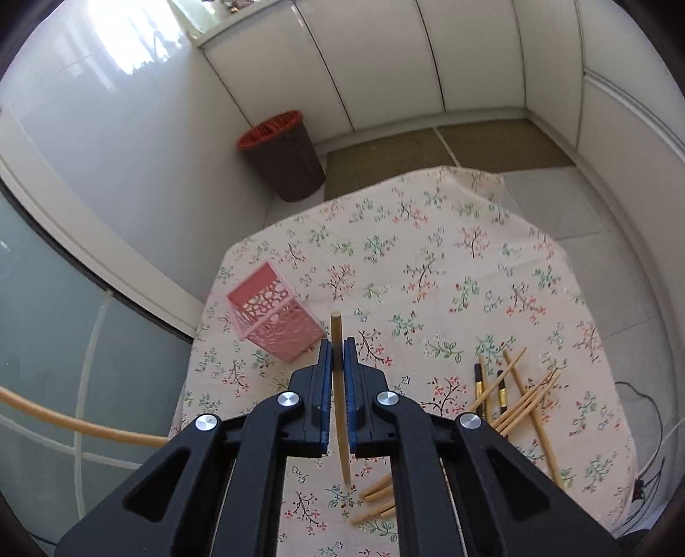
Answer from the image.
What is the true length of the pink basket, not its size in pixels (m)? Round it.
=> 0.12m
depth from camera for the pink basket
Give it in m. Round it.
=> 0.28m
